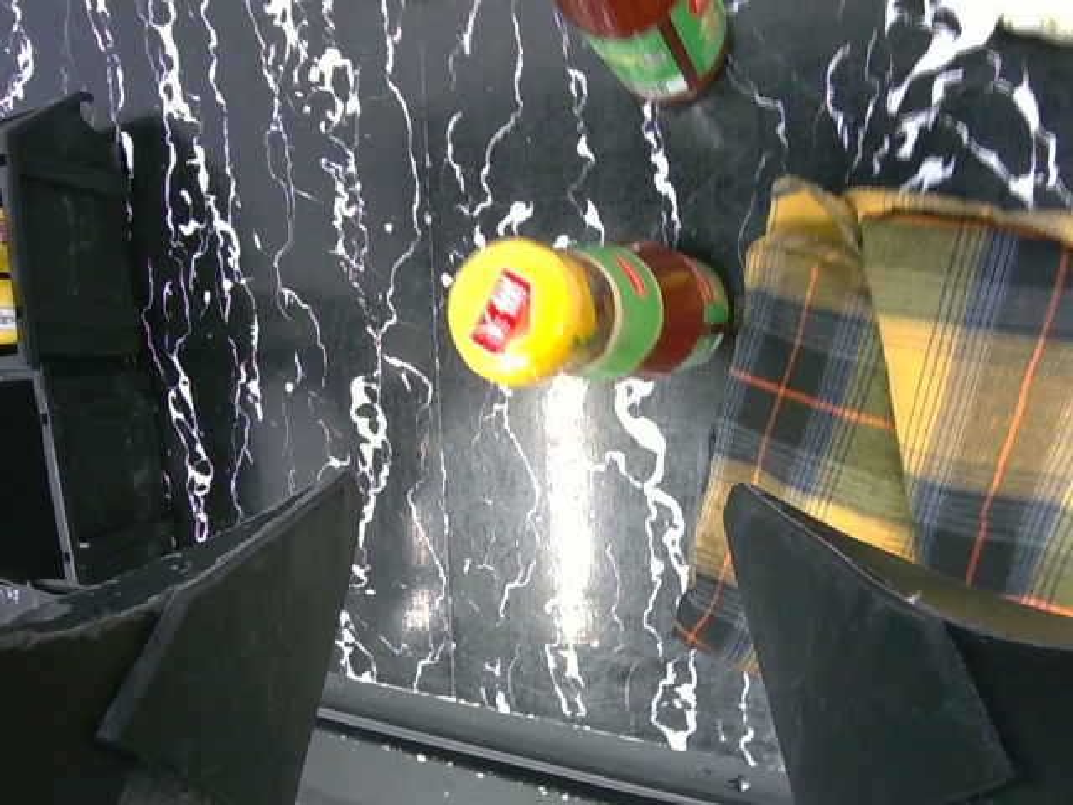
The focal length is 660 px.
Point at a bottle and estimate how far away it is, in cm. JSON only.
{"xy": [539, 311], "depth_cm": 14.4}
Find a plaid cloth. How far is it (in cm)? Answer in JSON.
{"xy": [899, 401], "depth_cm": 24.9}
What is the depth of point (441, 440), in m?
0.38
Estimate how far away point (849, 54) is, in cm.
27.7
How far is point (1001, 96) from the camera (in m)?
0.26
